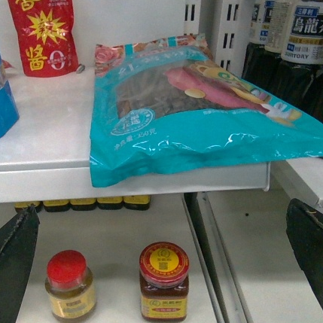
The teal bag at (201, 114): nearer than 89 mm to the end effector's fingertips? No
